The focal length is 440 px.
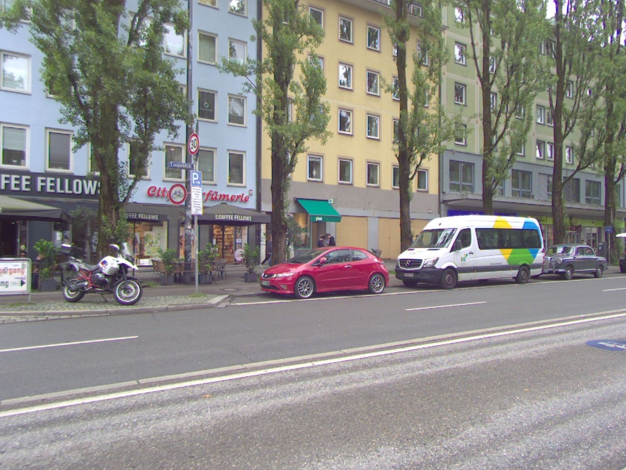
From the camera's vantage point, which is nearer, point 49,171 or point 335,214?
point 49,171

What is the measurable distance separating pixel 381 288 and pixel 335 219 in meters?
12.8

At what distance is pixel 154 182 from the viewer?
68.9 ft

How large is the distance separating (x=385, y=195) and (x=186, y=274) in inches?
663

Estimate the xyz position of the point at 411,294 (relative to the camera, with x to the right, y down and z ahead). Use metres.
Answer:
(2.73, 1.60, 12.39)

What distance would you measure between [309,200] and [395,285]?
1087 cm

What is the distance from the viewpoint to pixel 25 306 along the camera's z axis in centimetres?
911

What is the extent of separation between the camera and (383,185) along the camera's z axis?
29.0 metres

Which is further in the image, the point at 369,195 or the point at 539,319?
the point at 369,195

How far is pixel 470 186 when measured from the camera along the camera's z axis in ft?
111

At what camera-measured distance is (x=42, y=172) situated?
60.0 feet

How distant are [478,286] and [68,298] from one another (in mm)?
12412

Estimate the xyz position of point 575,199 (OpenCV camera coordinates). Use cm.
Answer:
(2219, -288, 3833)

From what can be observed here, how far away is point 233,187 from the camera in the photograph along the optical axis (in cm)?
2328

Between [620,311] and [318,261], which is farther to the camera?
[318,261]

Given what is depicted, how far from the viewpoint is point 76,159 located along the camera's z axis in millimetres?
19071

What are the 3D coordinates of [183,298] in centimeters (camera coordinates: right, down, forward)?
(-320, 151, 1069)

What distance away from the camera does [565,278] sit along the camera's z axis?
18.5 m

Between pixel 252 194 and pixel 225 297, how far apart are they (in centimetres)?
1291

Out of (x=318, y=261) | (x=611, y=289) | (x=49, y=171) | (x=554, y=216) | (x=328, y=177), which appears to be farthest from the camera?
(x=554, y=216)

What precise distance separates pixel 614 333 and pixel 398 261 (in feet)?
30.6

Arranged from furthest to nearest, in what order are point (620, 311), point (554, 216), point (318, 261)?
point (554, 216)
point (318, 261)
point (620, 311)

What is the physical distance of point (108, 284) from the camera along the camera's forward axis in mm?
10129
